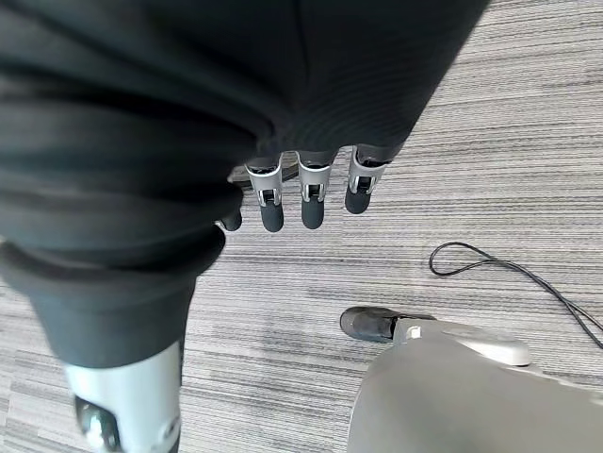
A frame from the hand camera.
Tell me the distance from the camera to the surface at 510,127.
Approx. 22.6 inches
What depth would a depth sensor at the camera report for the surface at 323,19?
Approx. 1.8 inches
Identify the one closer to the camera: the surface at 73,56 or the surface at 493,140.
The surface at 73,56
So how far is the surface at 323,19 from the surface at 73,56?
Approx. 1.4 inches
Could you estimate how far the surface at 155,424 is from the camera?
Approx. 3.2 inches
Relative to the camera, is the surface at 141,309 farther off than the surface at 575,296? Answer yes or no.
No
